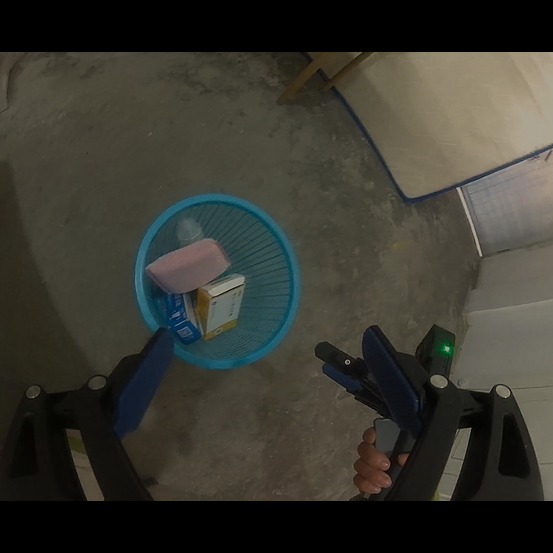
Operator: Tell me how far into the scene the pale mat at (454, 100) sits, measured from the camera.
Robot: around 0.640 metres
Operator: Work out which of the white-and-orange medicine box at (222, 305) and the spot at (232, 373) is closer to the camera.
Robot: the white-and-orange medicine box at (222, 305)
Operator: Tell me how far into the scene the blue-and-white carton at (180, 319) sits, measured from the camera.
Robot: around 0.359 metres
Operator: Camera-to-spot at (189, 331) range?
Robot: around 0.366 metres
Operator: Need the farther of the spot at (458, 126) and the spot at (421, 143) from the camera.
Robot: the spot at (421, 143)
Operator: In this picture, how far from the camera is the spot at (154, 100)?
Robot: around 0.527 metres
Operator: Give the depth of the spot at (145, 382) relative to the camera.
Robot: around 0.079 metres
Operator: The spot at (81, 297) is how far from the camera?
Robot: around 0.411 metres
